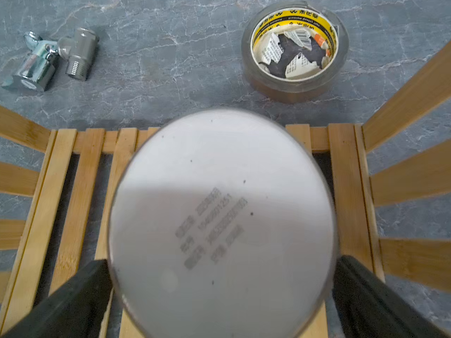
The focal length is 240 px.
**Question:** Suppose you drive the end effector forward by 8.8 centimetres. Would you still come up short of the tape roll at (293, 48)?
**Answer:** Yes.

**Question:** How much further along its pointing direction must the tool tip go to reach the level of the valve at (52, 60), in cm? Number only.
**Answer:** 22.3

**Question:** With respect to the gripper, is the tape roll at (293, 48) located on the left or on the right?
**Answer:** right

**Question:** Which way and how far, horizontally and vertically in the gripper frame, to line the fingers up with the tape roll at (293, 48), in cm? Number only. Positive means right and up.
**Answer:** [7.1, 6.1]

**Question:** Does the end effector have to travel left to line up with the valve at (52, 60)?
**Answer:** Yes.

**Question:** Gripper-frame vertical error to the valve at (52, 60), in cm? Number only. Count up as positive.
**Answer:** 4.6

